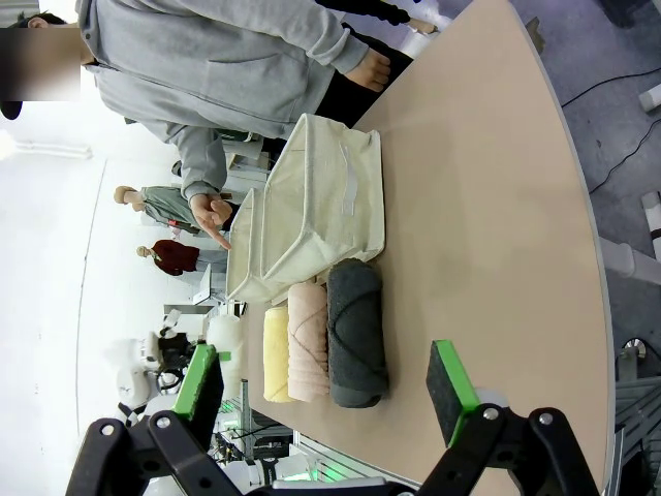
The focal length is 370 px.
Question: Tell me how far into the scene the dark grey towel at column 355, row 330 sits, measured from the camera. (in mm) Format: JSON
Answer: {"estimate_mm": 496}

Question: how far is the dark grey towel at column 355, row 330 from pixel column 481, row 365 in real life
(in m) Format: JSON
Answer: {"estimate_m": 0.186}

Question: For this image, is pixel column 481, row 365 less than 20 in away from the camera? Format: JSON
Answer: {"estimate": true}

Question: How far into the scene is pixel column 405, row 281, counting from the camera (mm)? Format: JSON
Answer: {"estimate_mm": 501}

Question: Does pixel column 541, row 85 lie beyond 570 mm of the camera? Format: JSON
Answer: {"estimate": false}

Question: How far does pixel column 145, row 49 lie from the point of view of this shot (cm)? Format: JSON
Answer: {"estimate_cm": 56.9}

